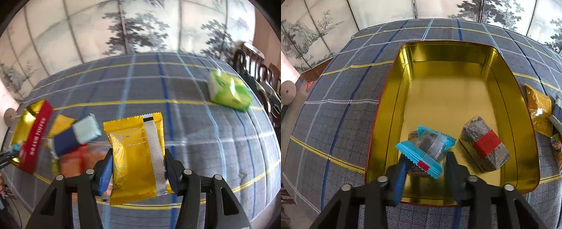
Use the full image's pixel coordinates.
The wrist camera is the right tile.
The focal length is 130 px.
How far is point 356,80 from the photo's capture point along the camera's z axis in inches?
9.51

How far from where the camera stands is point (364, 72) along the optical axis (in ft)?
0.830

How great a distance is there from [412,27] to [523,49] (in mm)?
387

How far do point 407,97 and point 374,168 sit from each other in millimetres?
122

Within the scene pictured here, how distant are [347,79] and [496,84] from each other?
0.316 m

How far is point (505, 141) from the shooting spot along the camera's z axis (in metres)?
0.142

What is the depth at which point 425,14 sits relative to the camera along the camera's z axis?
74.1 centimetres

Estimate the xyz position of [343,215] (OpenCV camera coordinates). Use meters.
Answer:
(-0.041, 0.049, 0.039)

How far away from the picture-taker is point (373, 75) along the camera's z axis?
9.49 inches

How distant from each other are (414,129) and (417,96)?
0.057m

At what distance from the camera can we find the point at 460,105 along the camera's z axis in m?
0.180

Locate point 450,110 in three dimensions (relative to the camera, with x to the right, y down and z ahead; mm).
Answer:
(42, -6, 177)

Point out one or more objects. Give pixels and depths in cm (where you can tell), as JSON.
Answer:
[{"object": "brownish snack", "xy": [413, 135]}, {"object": "red label", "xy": [484, 143], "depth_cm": 11.1}, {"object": "blue-edged clear snack packet", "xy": [425, 147]}, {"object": "open gold tin", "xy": [448, 43], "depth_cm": 19.7}, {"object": "yellow packet", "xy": [538, 110]}, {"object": "navy-and-white packet", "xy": [560, 116]}]

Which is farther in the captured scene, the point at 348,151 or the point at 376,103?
the point at 376,103

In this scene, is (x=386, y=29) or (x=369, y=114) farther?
(x=386, y=29)

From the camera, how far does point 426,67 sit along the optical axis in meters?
0.230

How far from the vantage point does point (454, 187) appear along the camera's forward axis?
66 millimetres

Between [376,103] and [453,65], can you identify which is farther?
[453,65]
